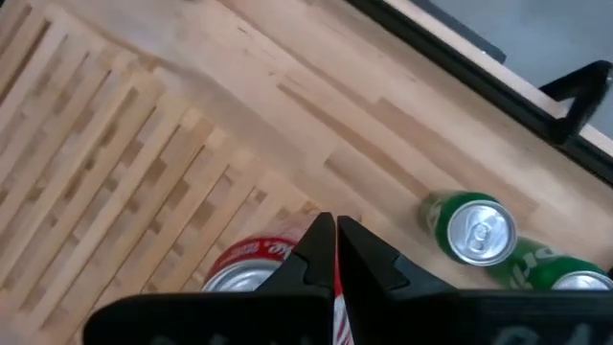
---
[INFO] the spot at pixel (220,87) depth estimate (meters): 0.420
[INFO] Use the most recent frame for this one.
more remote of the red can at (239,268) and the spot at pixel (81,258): spot at pixel (81,258)
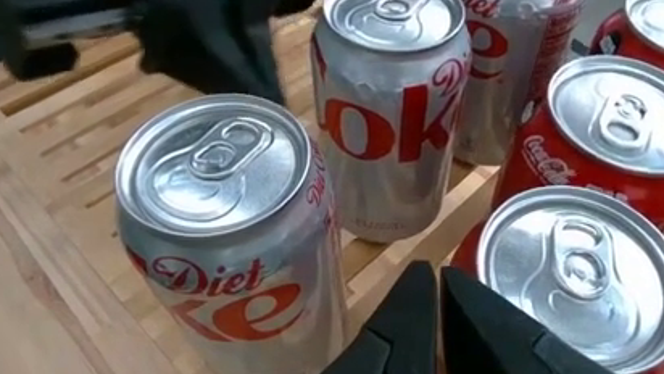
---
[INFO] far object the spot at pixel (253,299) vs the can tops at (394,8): can tops at (394,8)
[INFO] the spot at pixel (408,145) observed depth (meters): 0.211
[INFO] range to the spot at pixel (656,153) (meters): 0.147
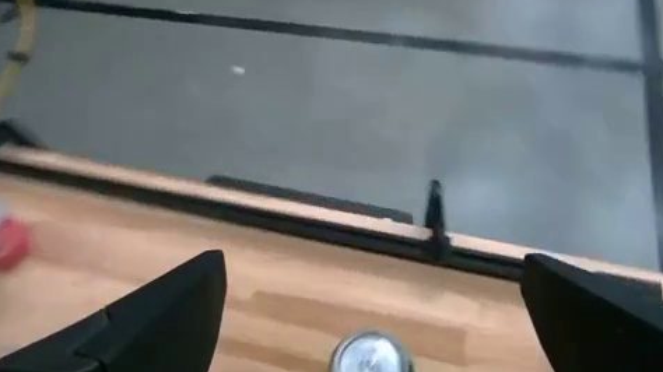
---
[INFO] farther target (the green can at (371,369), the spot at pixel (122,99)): spot at pixel (122,99)
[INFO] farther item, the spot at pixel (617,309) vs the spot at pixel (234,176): spot at pixel (234,176)
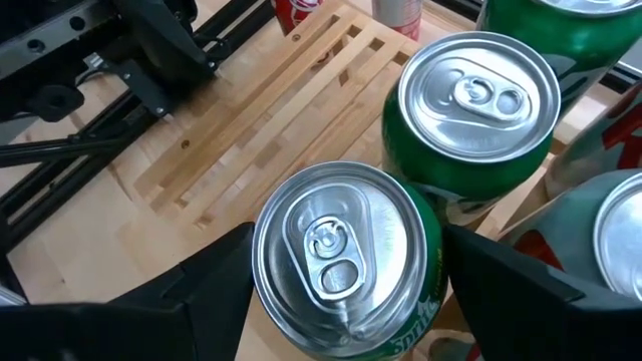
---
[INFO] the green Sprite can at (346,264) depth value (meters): 0.087
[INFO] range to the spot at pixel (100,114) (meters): 0.516
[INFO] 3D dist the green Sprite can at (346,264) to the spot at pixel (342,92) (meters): 0.209
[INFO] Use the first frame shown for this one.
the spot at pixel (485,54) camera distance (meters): 0.361
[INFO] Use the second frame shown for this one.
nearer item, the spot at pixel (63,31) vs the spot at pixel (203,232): spot at pixel (203,232)
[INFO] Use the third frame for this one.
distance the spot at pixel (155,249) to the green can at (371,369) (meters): 0.317
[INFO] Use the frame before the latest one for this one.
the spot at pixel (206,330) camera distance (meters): 0.091
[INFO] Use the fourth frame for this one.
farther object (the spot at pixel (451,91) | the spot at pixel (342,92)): spot at pixel (342,92)
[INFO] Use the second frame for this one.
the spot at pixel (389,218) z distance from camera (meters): 0.250
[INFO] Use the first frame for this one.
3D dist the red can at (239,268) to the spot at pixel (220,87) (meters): 0.347
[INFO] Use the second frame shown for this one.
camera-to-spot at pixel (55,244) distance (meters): 0.491
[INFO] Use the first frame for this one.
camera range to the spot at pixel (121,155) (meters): 0.259
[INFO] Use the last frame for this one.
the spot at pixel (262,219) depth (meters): 0.098
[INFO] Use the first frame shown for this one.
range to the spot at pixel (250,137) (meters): 0.413
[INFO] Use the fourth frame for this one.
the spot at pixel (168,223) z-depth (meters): 0.257
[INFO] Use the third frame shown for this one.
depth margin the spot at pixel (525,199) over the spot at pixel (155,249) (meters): 0.905
